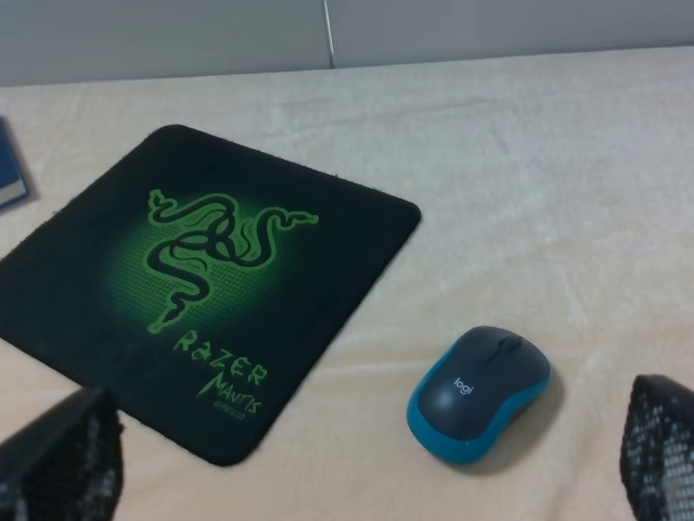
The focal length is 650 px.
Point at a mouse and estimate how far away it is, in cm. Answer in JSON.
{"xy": [492, 373], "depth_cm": 37.5}
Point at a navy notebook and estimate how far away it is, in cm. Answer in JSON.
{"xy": [15, 190], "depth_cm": 59.1}
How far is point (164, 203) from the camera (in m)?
0.560
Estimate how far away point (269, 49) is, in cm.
67.2
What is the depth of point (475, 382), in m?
0.371
